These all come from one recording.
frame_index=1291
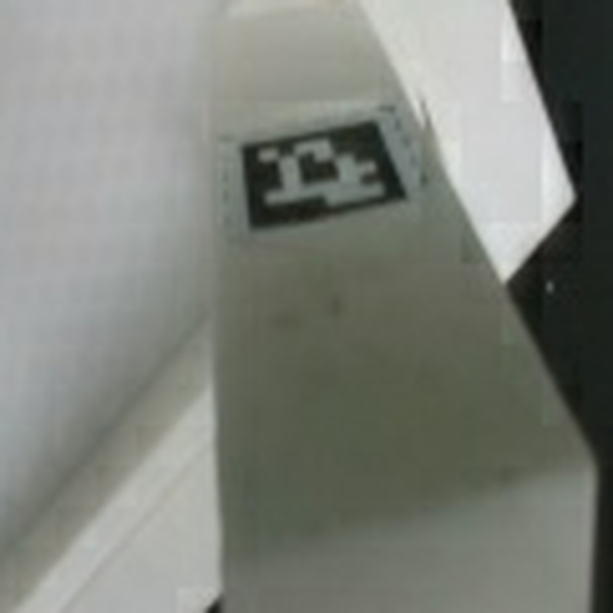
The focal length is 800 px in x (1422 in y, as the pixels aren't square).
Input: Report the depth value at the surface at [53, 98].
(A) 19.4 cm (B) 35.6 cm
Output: A
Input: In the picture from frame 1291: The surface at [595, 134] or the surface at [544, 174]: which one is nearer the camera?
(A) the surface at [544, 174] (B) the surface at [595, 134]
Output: A
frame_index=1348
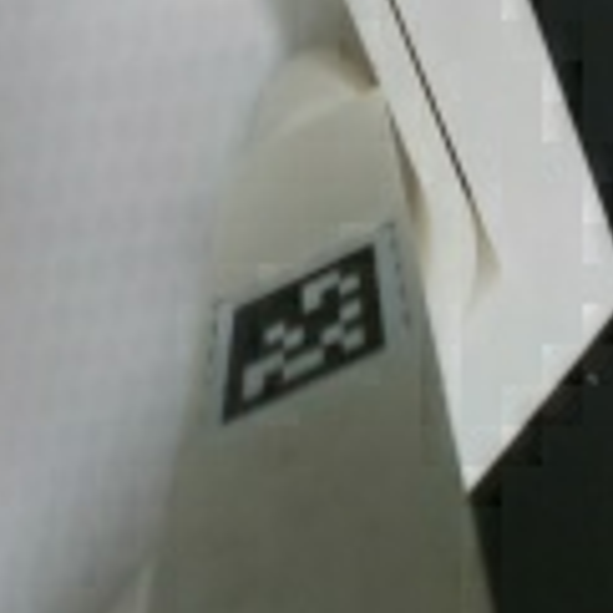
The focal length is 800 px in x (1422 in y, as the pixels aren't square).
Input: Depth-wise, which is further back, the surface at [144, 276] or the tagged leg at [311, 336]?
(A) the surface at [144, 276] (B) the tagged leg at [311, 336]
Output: A
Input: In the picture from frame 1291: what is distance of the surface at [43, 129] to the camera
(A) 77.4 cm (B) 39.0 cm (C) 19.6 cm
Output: C
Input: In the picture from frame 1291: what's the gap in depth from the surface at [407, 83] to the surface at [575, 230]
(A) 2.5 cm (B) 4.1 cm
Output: B
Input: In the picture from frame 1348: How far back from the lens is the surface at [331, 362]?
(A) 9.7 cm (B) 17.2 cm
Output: A
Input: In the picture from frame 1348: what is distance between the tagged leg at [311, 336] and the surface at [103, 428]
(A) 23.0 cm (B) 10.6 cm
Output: B
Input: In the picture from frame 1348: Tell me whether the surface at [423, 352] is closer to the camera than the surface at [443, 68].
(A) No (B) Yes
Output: B
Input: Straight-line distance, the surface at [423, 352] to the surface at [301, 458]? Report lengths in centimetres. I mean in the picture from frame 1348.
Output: 1.6 cm
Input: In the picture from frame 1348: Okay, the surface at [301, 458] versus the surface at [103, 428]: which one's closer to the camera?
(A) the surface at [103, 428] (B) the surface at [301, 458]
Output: B
